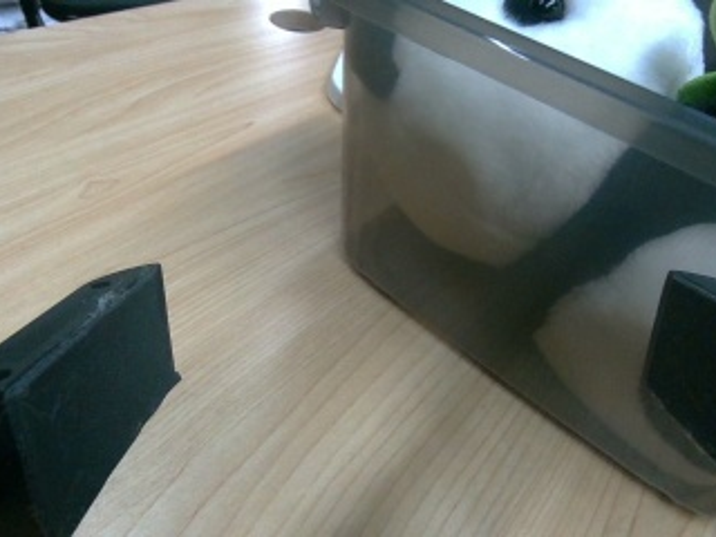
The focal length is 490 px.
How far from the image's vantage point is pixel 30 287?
20.5 cm

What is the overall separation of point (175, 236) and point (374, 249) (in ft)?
0.324

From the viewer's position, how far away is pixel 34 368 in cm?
5.9

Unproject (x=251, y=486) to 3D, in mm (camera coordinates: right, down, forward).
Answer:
(-36, 73, 163)

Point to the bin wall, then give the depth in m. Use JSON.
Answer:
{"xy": [515, 224], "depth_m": 0.157}

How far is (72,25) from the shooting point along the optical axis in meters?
0.369

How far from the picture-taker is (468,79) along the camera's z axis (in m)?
0.142

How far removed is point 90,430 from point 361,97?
0.455ft

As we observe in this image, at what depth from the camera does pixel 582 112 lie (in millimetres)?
106

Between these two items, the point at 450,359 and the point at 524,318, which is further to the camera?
the point at 450,359

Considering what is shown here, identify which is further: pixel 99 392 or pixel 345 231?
pixel 345 231

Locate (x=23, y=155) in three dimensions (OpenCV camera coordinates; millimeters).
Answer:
(-180, -61, 261)

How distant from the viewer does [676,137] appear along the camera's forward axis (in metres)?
0.094

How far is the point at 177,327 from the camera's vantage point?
7.91 inches

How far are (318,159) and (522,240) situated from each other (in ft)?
0.541

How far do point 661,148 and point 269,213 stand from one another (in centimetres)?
19.1

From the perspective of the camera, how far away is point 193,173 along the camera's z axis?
0.269m
